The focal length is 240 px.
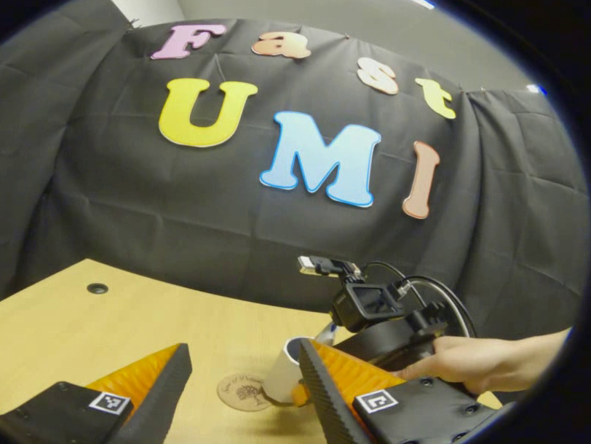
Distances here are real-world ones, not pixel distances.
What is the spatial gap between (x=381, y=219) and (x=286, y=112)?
598 millimetres

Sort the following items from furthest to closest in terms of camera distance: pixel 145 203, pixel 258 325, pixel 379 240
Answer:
pixel 379 240, pixel 145 203, pixel 258 325

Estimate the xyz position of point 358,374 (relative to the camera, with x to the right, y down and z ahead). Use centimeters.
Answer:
(3.8, 8.6, 9.3)

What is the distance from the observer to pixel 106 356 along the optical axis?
22.4 cm

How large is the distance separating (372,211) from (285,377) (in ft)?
2.485

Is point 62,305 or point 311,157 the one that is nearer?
point 62,305

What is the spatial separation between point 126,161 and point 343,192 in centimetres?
85.2

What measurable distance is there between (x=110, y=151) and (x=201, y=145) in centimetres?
39.4

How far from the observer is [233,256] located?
0.808 m

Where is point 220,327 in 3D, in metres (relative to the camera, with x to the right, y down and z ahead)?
(-0.174, 0.290, 0.488)

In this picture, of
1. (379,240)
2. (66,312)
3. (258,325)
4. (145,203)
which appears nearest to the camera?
(66,312)

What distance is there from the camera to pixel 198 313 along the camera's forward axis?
1.725ft

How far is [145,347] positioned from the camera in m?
0.303

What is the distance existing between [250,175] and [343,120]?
46.9 centimetres

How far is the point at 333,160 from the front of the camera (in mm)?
854

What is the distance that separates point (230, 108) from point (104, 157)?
56.3cm

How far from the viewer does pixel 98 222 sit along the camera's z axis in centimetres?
68.1

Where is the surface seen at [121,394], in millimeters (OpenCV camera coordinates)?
(-70, 85, 51)

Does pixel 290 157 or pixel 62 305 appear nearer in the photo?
pixel 62 305

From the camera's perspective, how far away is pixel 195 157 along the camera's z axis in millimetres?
767

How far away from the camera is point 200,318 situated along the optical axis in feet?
1.647

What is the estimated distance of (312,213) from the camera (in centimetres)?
86.2
